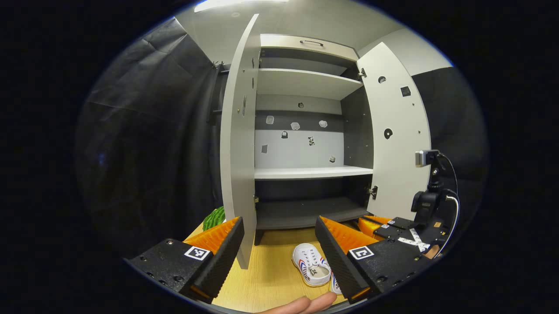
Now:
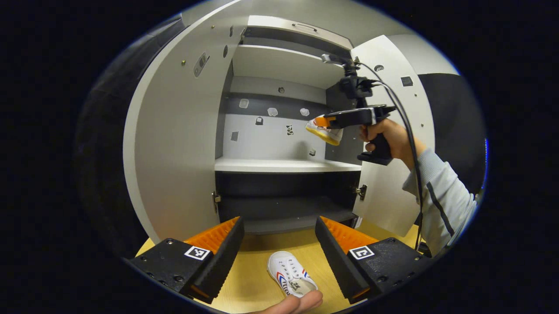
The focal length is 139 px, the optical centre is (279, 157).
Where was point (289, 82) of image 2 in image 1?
[307, 97]
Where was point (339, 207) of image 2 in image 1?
[355, 206]
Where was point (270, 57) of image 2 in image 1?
[287, 78]
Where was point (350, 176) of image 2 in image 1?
[364, 179]
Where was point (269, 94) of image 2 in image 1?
[291, 110]
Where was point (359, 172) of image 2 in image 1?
[371, 175]
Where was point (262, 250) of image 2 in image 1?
[288, 242]
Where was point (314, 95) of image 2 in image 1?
[330, 107]
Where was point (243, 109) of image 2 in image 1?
[269, 125]
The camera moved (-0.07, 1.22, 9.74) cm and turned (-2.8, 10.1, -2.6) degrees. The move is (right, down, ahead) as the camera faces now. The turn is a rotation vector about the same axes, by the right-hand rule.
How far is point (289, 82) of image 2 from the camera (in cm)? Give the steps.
In image 1: (307, 97)
Lens distortion: too large to triangulate
Estimated depth ≈ 57.1 cm
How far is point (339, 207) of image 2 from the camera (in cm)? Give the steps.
In image 1: (355, 206)
Lens distortion: too large to triangulate
Estimated depth ≈ 44.4 cm
